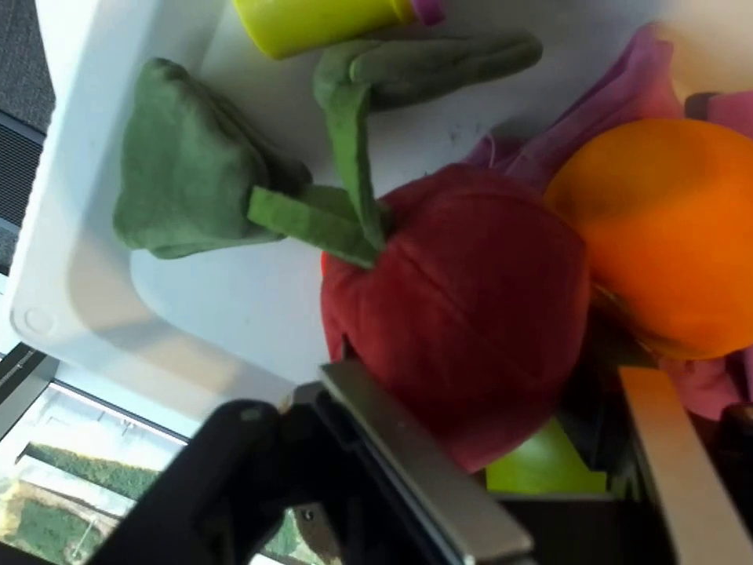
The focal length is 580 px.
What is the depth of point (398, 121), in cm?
21.1
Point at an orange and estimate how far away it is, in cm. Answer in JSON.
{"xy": [683, 205], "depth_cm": 14.5}
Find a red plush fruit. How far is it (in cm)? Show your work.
Pixel: (460, 318)
Opposite edges: (386, 238), (563, 385)
Apparent size = √((563 − 386)² + (385 − 238)²) = 230 px
Real size ≈ 5.2 cm
Depth = focal length × real size ÷ apparent size = 580 × 5.2 ÷ 230 = 13.1 cm
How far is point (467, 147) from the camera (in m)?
0.214
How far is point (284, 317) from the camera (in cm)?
25.2
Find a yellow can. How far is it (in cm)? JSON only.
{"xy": [292, 26], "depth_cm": 16.4}
